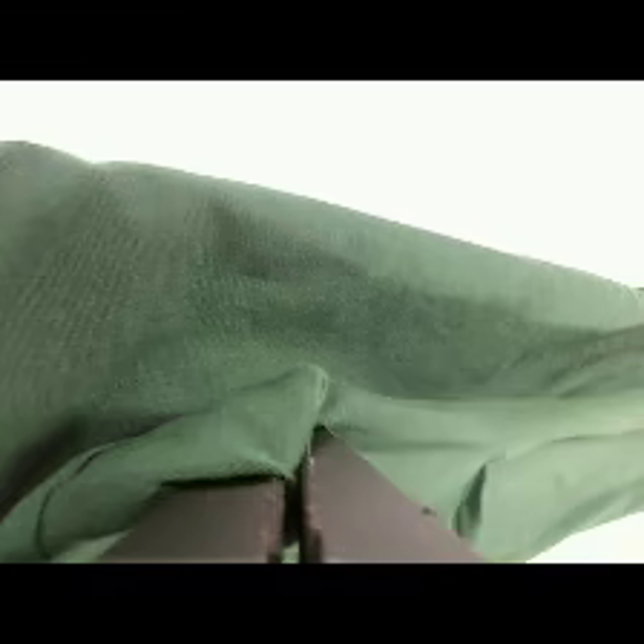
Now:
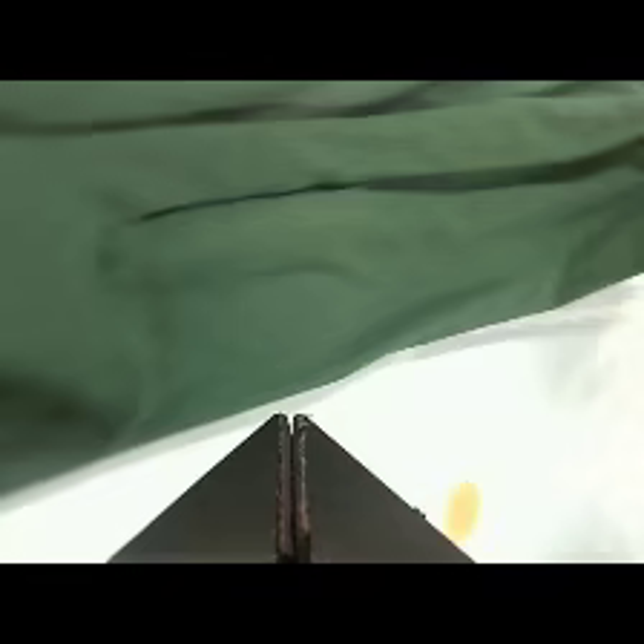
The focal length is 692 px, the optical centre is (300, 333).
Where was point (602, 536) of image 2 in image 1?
out of view
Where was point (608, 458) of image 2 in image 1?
out of view
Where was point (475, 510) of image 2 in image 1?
out of view
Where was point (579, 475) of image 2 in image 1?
out of view
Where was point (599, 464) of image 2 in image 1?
out of view
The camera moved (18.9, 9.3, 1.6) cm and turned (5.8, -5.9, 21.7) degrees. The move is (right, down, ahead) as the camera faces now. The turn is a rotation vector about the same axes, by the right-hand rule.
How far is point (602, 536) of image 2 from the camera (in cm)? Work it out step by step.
Same point in image 1: out of view, so can't triangulate
Depth ~ 52.8 cm
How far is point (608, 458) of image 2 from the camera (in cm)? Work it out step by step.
Same point in image 1: out of view, so can't triangulate
Depth ~ 52.9 cm
